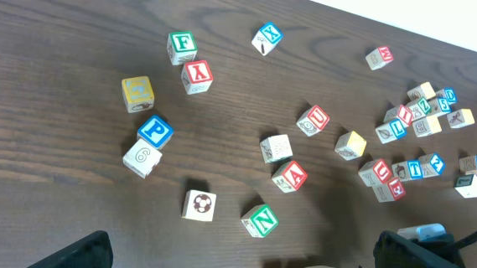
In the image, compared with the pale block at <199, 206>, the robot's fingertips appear lower.
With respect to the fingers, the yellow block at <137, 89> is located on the left.
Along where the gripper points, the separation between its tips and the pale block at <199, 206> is 17 cm.
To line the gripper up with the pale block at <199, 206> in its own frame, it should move 5 cm to the left and 12 cm down.
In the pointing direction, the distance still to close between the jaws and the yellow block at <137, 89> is 24 cm.
